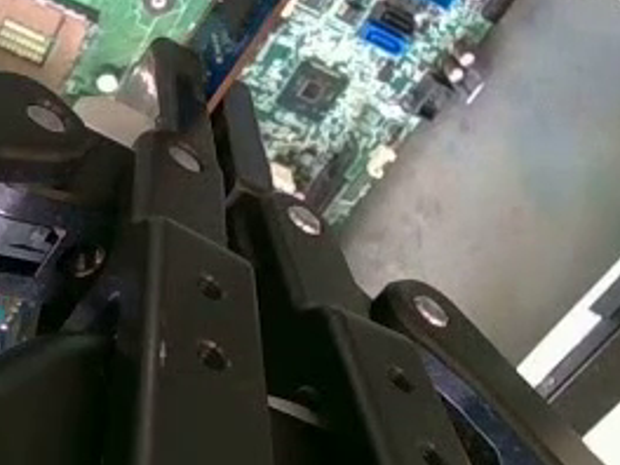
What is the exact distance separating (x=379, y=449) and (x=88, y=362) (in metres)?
0.03

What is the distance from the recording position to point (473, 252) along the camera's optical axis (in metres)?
0.34

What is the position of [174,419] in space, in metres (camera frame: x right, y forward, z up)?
(-0.011, 0.074, -0.014)

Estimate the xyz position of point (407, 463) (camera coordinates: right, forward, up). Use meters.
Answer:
(0.008, 0.083, -0.019)

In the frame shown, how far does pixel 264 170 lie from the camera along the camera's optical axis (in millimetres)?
137

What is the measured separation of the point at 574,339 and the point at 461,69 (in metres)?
0.14

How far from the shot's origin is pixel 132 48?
0.35 m

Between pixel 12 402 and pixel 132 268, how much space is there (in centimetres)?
2.2

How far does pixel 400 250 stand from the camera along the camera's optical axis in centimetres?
37.5

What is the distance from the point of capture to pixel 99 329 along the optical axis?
0.10 metres

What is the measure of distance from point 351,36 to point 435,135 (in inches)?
2.10

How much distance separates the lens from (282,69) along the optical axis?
0.36m

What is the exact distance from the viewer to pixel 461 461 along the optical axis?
0.09 m

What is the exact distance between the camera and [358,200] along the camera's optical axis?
40.7 centimetres

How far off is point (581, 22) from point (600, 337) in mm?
124

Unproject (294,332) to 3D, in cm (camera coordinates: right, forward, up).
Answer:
(-0.2, 10.4, -1.1)

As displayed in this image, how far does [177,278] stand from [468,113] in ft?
0.95

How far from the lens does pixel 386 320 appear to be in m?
0.12
